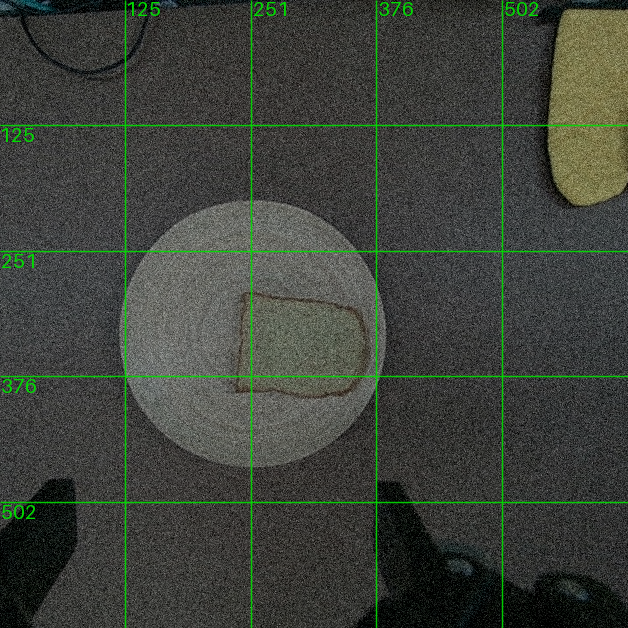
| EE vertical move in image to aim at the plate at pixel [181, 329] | up |
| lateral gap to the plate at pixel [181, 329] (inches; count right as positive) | -3 |
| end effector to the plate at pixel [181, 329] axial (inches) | 17 |
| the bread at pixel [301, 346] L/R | right |
